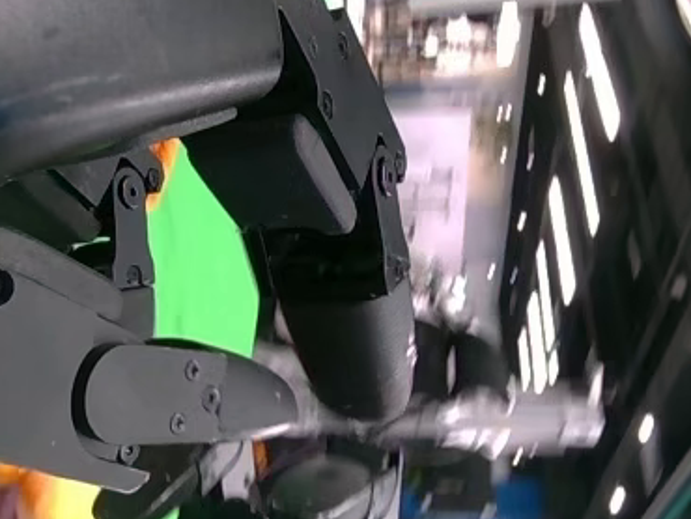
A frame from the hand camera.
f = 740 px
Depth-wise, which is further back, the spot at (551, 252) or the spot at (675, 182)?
spot at (551, 252)
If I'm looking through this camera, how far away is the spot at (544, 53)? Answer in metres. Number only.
5.59
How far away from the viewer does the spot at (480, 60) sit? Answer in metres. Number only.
5.43
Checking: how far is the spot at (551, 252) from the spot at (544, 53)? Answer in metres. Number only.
1.49
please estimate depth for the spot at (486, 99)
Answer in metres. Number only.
5.52
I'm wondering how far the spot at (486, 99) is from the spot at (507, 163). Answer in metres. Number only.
0.50
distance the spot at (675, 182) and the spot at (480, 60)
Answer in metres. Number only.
1.62
